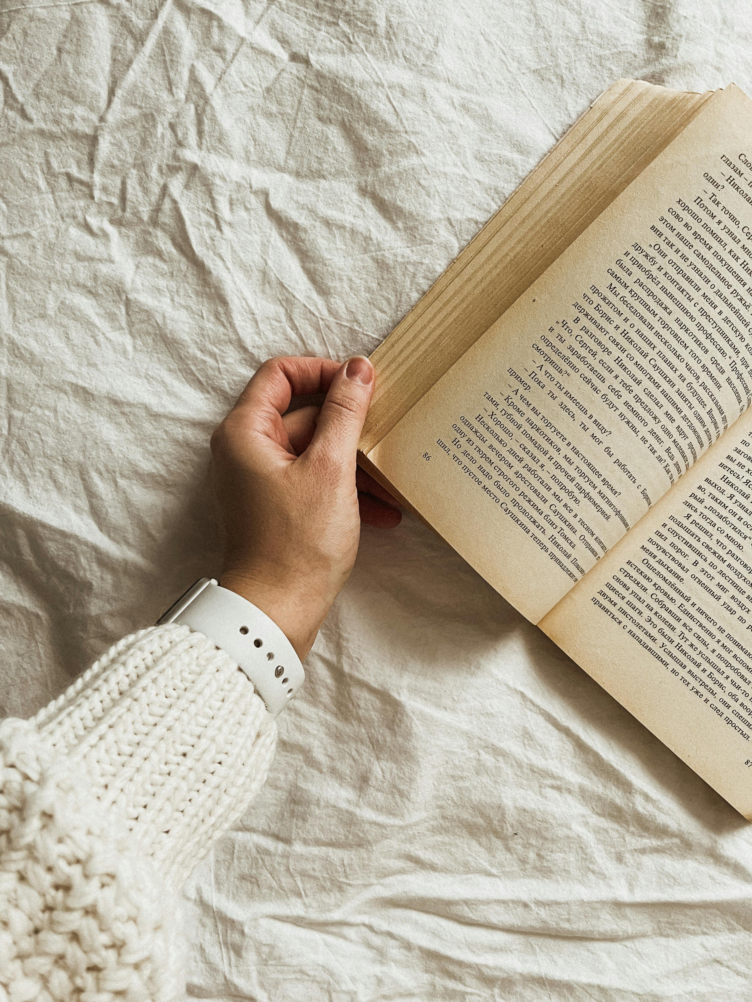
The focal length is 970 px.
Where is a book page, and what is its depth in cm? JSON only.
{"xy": [522, 239], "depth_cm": 41.0}
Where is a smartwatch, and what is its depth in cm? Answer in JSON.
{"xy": [242, 639], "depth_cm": 37.9}
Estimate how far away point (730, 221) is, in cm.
38.8
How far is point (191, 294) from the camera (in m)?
0.427
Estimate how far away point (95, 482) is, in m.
0.429
